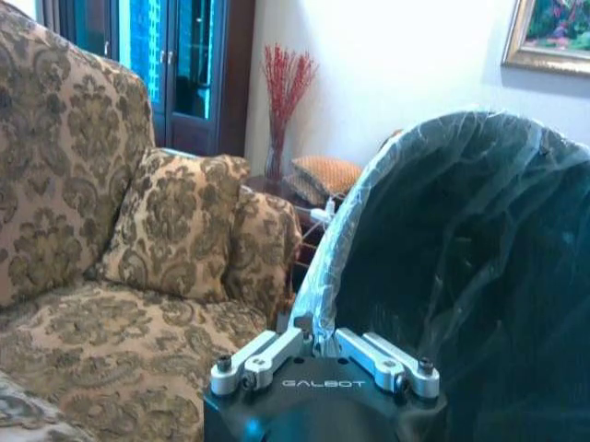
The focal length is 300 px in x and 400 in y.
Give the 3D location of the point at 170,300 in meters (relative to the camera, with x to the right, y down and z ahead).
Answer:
(-0.377, 0.171, 0.872)

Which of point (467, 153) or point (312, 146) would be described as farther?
point (312, 146)

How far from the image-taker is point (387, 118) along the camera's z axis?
2167 millimetres

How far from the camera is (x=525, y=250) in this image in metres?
0.238

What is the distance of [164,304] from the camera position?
85.6 centimetres

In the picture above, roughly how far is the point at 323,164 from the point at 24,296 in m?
1.516

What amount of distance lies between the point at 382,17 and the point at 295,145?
915 millimetres

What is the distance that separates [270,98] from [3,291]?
1.757 m

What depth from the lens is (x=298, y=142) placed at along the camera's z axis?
237.6cm

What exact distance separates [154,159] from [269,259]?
49.8 cm

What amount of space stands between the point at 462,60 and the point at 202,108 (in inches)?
71.85

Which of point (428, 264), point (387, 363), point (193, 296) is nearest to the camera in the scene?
point (387, 363)

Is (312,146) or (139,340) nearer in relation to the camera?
(139,340)

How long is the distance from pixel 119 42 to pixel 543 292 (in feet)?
9.349

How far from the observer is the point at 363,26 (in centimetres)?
213.9

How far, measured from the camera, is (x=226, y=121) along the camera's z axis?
7.272 ft

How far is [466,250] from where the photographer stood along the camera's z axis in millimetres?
261

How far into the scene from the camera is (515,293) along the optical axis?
0.811ft

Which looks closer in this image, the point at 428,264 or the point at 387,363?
the point at 387,363

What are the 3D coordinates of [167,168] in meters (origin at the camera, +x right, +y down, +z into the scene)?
(-0.449, -0.140, 1.019)

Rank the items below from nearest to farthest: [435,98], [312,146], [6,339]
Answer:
1. [6,339]
2. [435,98]
3. [312,146]

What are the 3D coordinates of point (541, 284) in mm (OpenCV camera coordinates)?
(191, 37, 233)

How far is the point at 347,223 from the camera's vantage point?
17.2cm
